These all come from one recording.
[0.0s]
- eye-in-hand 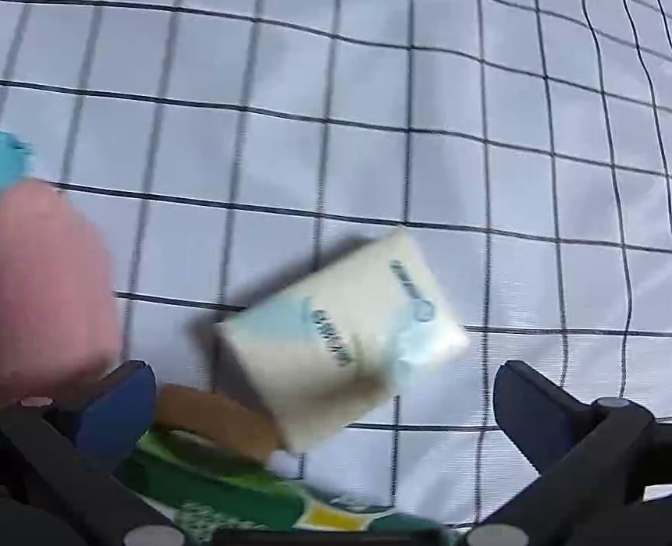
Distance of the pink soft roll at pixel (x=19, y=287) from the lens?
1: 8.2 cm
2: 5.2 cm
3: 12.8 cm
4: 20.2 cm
3
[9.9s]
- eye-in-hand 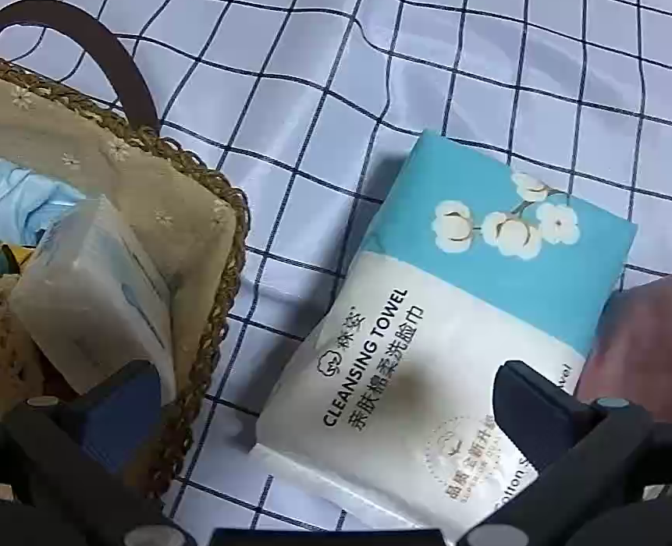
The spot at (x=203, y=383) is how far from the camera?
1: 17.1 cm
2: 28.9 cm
1
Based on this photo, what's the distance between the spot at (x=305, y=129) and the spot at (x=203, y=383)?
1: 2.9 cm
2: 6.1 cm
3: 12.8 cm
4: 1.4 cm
3
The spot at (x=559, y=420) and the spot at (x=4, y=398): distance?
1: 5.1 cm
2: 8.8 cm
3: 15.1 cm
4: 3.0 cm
3
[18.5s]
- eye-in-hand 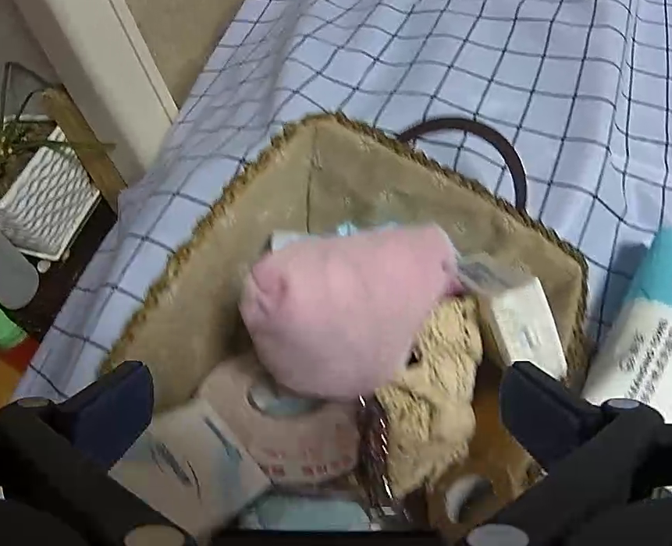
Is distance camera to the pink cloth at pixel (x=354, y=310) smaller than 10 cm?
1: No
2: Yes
1
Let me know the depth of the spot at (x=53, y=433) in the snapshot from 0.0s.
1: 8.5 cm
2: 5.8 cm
1
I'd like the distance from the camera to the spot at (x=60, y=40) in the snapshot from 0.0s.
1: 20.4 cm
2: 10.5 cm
1
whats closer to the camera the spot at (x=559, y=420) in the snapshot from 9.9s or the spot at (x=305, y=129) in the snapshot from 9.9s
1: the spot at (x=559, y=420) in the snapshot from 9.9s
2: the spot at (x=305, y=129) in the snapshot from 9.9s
1
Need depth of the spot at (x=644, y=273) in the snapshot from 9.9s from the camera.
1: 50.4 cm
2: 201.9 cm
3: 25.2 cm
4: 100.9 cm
3
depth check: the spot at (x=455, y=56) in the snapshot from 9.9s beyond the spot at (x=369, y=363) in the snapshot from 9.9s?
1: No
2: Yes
2
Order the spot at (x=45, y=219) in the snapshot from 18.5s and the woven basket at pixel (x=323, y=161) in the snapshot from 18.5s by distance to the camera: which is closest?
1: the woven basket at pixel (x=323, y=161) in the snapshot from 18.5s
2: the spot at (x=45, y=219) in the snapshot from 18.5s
1
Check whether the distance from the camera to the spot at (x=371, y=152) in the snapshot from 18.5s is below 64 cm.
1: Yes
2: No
1
